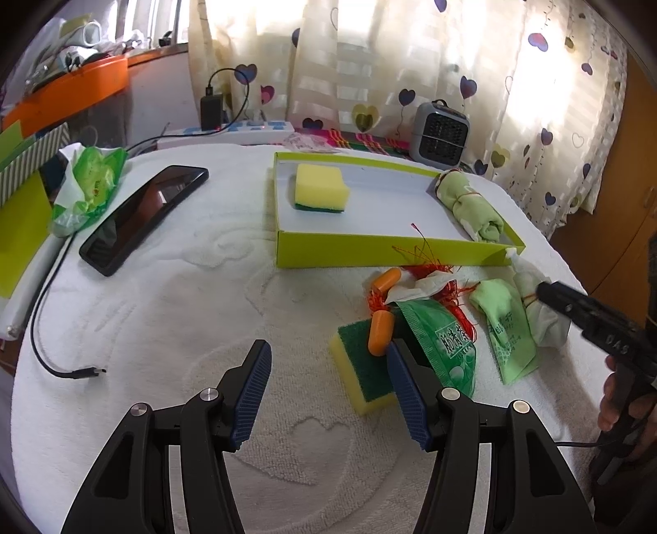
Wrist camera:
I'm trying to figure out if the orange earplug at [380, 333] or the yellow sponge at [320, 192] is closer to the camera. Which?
the orange earplug
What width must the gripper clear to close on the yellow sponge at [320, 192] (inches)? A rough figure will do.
2 inches
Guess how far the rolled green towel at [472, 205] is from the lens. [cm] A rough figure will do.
25 centimetres
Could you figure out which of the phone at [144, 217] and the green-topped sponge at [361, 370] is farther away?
the phone
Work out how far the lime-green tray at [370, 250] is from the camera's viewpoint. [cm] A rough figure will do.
19 centimetres
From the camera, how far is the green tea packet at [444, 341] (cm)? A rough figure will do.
13 centimetres
